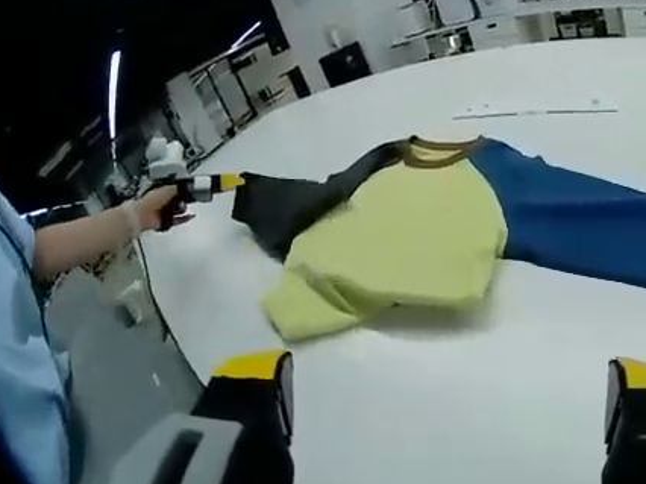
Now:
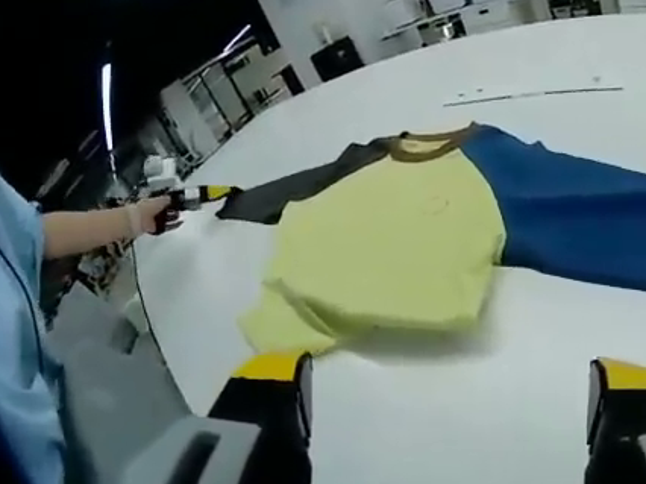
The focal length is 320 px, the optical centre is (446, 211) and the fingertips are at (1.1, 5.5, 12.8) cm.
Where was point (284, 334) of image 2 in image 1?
[307, 313]
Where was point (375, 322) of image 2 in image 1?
[396, 299]
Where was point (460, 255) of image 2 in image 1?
[467, 247]
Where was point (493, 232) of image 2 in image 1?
[497, 229]
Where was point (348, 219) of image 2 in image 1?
[365, 215]
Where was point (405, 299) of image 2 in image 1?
[422, 281]
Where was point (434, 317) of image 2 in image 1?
[449, 295]
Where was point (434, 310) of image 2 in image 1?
[448, 289]
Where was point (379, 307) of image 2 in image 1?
[400, 286]
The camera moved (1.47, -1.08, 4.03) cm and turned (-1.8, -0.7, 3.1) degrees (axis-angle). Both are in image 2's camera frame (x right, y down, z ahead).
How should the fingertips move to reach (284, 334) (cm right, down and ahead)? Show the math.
In image 1: (307, 313)
Lens distortion: too large to triangulate
Estimated depth ≈ 22.8 cm
Right of the camera ≈ -13.5 cm
Down from the camera ≈ 10.3 cm
From the fingertips = (right, down, depth) - fingertips = (-13.5, 10.3, 22.8) - (1.1, 5.5, 12.8) = (-14.6, 4.8, 10.0) cm
Between the fingers? no
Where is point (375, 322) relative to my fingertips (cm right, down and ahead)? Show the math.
In image 1: (396, 299)
Lens distortion: too large to triangulate
Estimated depth ≈ 19.7 cm
Right of the camera ≈ -4.6 cm
Down from the camera ≈ 7.3 cm
From the fingertips = (right, down, depth) - fingertips = (-4.6, 7.3, 19.7) - (1.1, 5.5, 12.8) = (-5.7, 1.8, 6.9) cm
Between the fingers? no
